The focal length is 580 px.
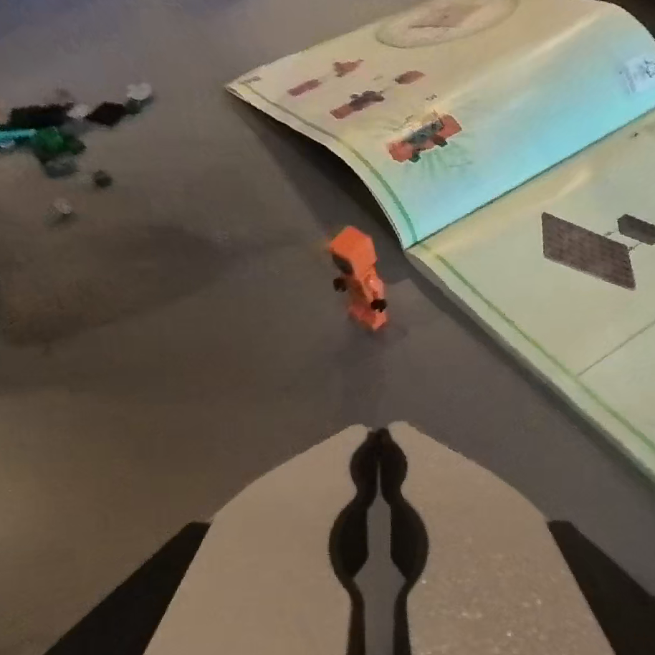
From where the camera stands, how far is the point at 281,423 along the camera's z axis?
0.751ft

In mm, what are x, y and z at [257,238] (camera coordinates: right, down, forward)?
(-32, -39, 305)

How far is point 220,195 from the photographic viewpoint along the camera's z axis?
13.02 inches

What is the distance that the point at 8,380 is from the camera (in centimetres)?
26.3

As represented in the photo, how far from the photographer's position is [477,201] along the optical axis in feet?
0.955

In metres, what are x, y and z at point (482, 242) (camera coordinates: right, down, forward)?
(0.072, -0.036, 0.274)

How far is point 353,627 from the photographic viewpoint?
0.070 metres

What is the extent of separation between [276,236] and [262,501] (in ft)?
0.715

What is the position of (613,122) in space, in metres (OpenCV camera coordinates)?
(0.148, -0.100, 0.316)

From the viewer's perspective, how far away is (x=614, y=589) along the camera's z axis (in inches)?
2.86

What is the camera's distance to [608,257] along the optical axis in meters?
0.259

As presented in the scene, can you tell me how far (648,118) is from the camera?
1.052ft

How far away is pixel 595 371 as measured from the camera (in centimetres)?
22.0
